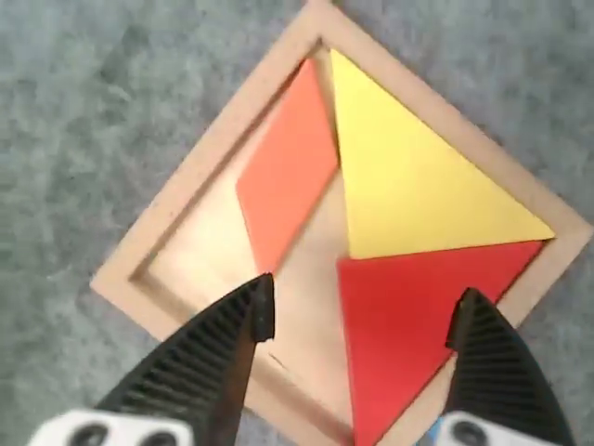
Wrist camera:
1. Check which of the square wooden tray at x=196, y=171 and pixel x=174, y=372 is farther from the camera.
The square wooden tray at x=196, y=171.
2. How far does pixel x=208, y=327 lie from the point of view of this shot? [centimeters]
About 10.1 centimeters.
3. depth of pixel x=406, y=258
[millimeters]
About 143 millimeters.
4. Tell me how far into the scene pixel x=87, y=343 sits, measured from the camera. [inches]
About 6.1 inches.
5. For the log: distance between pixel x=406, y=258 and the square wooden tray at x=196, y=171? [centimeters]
About 7.8 centimeters.
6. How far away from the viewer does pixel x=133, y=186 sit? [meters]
About 0.152 meters.
